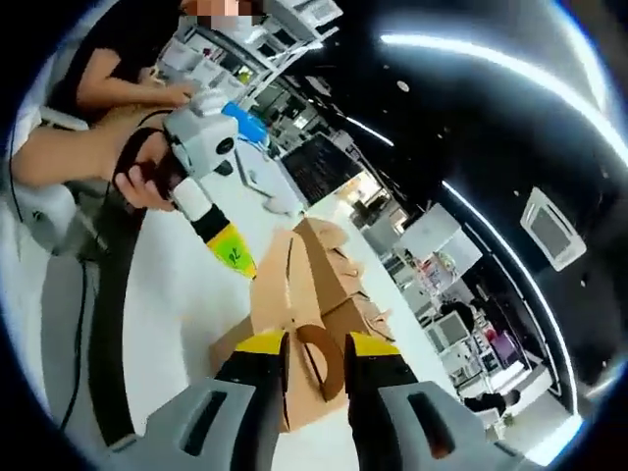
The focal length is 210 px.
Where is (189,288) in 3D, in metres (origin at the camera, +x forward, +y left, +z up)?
(0.201, 0.146, -0.061)

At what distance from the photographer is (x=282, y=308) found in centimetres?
17.2

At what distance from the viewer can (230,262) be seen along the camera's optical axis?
154mm

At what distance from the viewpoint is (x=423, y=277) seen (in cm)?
324.2

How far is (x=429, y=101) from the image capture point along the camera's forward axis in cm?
218.8

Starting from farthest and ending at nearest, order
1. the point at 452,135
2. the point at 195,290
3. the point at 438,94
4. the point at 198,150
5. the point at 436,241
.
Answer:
the point at 436,241 → the point at 452,135 → the point at 438,94 → the point at 195,290 → the point at 198,150

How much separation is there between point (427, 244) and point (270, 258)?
533.6 cm

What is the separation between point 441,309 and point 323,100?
5390mm

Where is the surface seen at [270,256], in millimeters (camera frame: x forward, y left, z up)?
(190, 44, -19)

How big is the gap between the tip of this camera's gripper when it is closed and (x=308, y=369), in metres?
0.06

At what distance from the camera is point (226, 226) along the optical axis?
152 millimetres

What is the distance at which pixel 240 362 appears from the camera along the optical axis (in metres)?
0.07

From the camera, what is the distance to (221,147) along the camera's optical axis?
18.6 centimetres

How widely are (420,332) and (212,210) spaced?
1061 millimetres

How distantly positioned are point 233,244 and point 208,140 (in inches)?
4.16

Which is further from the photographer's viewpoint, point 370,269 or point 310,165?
point 370,269

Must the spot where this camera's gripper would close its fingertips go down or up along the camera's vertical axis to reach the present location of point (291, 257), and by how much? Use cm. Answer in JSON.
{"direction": "up", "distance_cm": 3.4}

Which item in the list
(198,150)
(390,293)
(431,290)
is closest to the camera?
(198,150)

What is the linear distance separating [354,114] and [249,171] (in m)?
5.10

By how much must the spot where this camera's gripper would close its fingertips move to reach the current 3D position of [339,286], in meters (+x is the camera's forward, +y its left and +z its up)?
(0.203, -0.025, -0.026)

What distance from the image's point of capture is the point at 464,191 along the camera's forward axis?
3.21 m

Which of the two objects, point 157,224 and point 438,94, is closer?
point 157,224

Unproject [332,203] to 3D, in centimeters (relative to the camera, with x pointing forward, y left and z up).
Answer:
(129.8, -9.6, 20.8)

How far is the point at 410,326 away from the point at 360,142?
16.554 feet

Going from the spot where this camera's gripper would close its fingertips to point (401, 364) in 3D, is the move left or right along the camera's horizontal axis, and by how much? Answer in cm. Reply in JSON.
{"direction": "right", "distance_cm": 2.5}

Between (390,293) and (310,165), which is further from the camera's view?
(390,293)

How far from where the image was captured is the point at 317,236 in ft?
1.29
